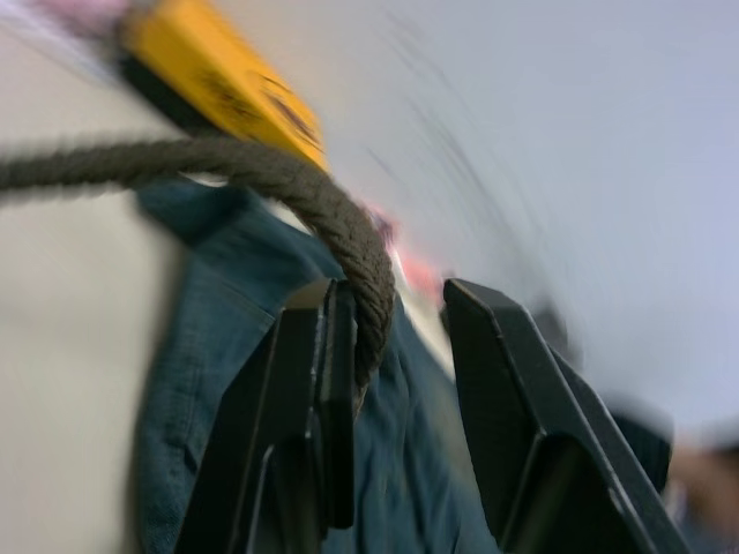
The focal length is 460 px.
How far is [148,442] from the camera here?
0.695 feet

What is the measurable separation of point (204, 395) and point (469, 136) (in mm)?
545

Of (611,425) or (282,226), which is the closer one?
(611,425)

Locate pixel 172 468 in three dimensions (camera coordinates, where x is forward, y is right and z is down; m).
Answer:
(0.210, -0.090, 0.089)

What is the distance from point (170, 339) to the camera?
25.6 centimetres

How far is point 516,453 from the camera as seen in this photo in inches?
2.48

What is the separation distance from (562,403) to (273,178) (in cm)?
6.0

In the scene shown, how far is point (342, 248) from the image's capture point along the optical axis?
8.7 cm

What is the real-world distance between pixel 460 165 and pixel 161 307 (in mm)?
524

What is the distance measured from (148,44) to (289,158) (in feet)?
1.377

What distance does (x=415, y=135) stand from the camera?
25.72 inches

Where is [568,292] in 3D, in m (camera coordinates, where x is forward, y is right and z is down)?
(0.853, 0.377, 0.031)

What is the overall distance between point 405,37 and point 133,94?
1.112 feet

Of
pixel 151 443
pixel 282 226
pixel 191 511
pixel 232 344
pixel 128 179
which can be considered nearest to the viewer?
pixel 191 511

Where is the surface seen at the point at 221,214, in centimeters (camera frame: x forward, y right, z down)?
(33.1, -10.6, -4.5)

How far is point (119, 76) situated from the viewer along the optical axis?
1.257 ft

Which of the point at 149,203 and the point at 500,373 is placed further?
the point at 149,203

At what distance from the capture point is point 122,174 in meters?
0.082

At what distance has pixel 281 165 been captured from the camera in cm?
8.5

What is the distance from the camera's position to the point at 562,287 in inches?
33.28

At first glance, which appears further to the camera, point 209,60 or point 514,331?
point 209,60

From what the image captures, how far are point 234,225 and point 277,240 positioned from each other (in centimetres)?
3.9

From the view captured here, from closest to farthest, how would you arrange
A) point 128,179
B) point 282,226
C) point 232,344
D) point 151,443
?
point 128,179
point 151,443
point 232,344
point 282,226
